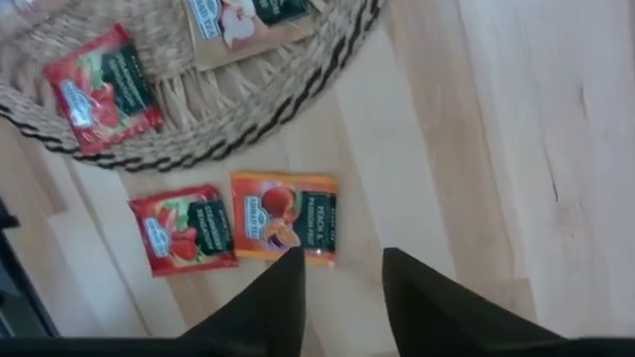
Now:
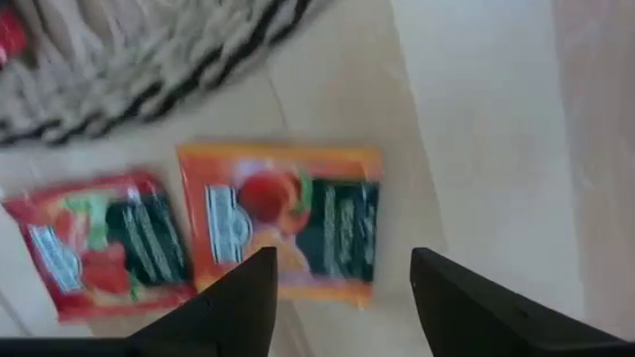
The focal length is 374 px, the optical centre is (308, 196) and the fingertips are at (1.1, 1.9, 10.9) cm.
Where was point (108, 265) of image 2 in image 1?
[185, 241]
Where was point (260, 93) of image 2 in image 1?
[275, 147]
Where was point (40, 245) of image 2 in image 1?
[148, 227]
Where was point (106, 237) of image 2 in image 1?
[186, 223]
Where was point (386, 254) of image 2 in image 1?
[341, 235]
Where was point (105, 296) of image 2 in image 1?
[180, 260]
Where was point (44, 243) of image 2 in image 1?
[150, 226]
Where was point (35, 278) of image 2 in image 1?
[137, 249]
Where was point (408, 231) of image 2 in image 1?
[353, 222]
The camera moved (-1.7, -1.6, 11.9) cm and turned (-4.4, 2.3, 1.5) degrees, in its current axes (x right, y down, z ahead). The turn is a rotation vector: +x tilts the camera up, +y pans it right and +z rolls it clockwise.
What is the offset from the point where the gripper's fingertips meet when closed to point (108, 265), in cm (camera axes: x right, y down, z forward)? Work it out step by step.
Same point in image 1: (185, 241)
Lens distortion: small
Corrected for the turn = (185, 241) rotated by (4.4, -2.3, -1.5) degrees = (170, 216)
Parallax in x = 170 - 108 = 62 px
Pixels from centre = 170 - 308 = -138 px
Depth = (focal length · move right - pixels from centre · move ahead) / parallax = (374 · (-1.7) - (-138) · 11.9) / 62 = (-635.8 - (-1642.2)) / 62 = 1006.4 / 62 = 16.2 cm
Right of the camera = (x - centre x) · depth / focal length = (108 - 308) · 16.2 / 374 = -8.7 cm
Down from the camera = (y - centre y) · depth / focal length = (265 - 196) · 16.2 / 374 = 3.0 cm
From the fingertips = (right, down, depth) - fingertips = (-8.7, 3.0, 16.2) - (1.1, 1.9, 10.9) = (-9.8, 1.1, 5.3) cm
Would closing now pinch that exact spot? no
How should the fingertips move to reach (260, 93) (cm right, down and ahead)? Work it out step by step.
Same point in image 1: (275, 147)
Lens distortion: small
Corrected for the turn = (275, 147) rotated by (4.4, -2.3, -1.5) degrees = (258, 118)
Parallax in y = 118 - 93 = 25 px
Pixels from centre = 118 - 196 = -78 px
Depth = (focal length · move down - pixels from centre · move ahead) / parallax = (374 · (-1.6) - (-78) · 11.9) / 25 = (-598.4 - (-928.2)) / 25 = 329.8 / 25 = 13.2 cm
Right of the camera = (x - centre x) · depth / focal length = (260 - 308) · 13.2 / 374 = -1.7 cm
Down from the camera = (y - centre y) · depth / focal length = (93 - 196) · 13.2 / 374 = -3.6 cm
From the fingertips = (right, down, depth) - fingertips = (-1.7, -3.6, 13.2) - (1.1, 1.9, 10.9) = (-2.8, -5.5, 2.3) cm
Would closing now pinch that exact spot? no
